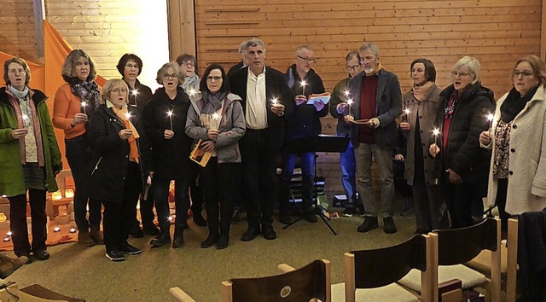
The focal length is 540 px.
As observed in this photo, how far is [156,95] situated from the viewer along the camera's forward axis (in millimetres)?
4578

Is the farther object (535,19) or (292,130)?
(535,19)

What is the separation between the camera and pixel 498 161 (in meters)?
3.73

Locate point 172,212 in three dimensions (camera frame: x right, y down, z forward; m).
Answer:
(-1.08, 0.67, 5.79)

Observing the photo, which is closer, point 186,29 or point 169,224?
point 169,224

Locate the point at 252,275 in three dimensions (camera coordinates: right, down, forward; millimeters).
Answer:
(-154, 923, 3961)

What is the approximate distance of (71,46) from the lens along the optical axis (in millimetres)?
6703

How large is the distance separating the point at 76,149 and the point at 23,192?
1.91 feet

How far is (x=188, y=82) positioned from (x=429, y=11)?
10.4 ft

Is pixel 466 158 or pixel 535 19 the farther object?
pixel 535 19

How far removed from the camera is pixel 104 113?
4.19m

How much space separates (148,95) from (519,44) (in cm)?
450

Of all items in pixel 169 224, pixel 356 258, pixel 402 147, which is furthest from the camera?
pixel 402 147

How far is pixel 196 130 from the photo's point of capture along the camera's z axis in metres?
4.43

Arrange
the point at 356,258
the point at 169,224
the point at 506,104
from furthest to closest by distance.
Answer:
the point at 169,224 > the point at 506,104 > the point at 356,258

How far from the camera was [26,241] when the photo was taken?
4.41 meters

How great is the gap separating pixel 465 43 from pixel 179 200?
4.08m

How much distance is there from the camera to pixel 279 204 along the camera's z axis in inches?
223

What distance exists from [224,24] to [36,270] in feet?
11.9

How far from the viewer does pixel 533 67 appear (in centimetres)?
352

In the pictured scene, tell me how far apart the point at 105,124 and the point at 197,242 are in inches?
53.7

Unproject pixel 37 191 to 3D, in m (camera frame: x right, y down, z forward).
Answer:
(-1.93, 0.33, 4.40)

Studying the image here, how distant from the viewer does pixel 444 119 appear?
4.33 meters
